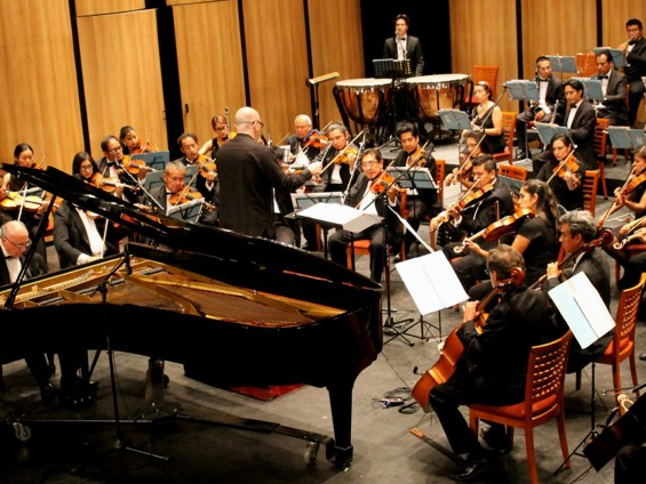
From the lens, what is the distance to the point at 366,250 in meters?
8.48

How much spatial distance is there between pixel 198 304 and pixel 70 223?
104 inches

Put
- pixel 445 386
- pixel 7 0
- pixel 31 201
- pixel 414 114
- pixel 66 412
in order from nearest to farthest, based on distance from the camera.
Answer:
pixel 445 386
pixel 66 412
pixel 31 201
pixel 7 0
pixel 414 114

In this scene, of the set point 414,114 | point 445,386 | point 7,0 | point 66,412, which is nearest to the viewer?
point 445,386

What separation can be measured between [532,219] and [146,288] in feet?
8.45

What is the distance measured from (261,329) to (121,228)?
4.03 meters

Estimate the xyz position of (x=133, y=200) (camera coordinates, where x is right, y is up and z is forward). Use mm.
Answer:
(-1717, 378, 9587)

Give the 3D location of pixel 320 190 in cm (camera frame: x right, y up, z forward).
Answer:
(-2, 47, 962)

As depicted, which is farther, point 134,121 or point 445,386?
point 134,121

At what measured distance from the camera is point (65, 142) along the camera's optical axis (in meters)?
11.1

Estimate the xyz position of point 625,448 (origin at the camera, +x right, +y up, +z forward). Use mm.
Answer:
(1350, -920, 4672)

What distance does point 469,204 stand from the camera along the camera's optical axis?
817cm

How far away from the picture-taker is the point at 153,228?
605 centimetres

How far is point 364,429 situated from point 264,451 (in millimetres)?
604

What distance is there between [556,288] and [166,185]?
4.63 metres

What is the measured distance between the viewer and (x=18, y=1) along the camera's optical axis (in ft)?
34.6

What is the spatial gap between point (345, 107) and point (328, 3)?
5.47 ft

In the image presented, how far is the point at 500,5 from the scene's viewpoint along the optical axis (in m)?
14.1

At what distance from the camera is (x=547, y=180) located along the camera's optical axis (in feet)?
29.3

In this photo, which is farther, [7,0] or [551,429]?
[7,0]

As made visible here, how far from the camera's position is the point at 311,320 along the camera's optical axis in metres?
5.58

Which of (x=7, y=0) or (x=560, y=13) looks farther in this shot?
(x=560, y=13)

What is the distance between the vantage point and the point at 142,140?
1201cm
